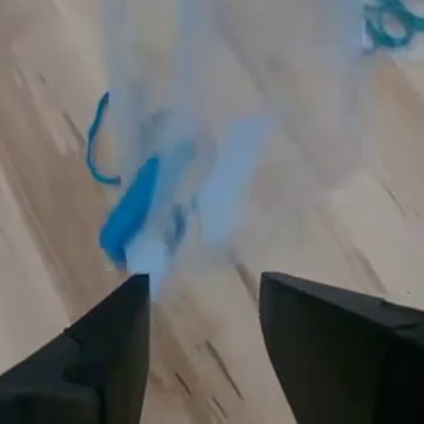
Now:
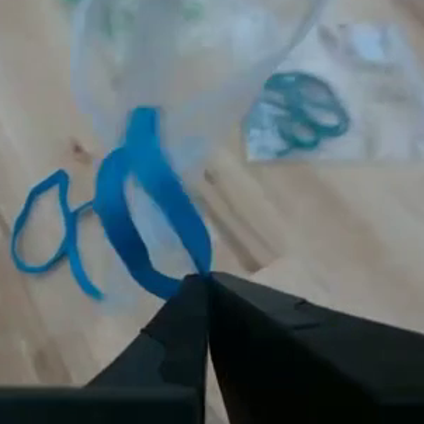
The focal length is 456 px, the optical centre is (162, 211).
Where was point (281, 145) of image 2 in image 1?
[367, 42]
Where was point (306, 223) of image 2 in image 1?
[386, 135]
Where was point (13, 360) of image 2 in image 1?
[97, 266]
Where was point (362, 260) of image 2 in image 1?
out of view
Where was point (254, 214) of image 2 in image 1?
[331, 123]
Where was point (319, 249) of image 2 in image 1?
[397, 163]
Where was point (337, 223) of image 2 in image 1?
[420, 135]
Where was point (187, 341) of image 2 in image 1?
on the gripper
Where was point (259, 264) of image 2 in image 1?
[332, 178]
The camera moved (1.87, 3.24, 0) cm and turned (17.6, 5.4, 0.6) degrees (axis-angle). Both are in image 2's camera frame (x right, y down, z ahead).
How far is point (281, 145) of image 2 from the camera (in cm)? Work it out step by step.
In image 1: (367, 42)
Lens distortion: small
With the camera's turn undone = (367, 42) rotated by (-17.6, -5.4, -0.6) degrees = (306, 191)
Disparity in y = 191 - 145 = 46 px
Pixels from centre = 191 - 211 = -20 px
Depth = (focal length * move down - pixels from centre * move ahead) / disparity = (456 * 3.24 - (-20) * 0) / 46 = (1477.44 - 0) / 46 = 1477.44 / 46 = 32.1 cm
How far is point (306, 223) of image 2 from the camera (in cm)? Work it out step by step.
In image 1: (386, 135)
Lens distortion: small
With the camera's turn undone = (386, 135) rotated by (-17.6, -5.4, -0.6) degrees = (334, 274)
Disparity in y = 274 - 223 = 51 px
Pixels from centre = 274 - 211 = 63 px
Depth = (focal length * move down - pixels from centre * move ahead) / disparity = (456 * 3.24 - 63 * 0) / 51 = (1477.44 - 0) / 51 = 1477.44 / 51 = 29.0 cm
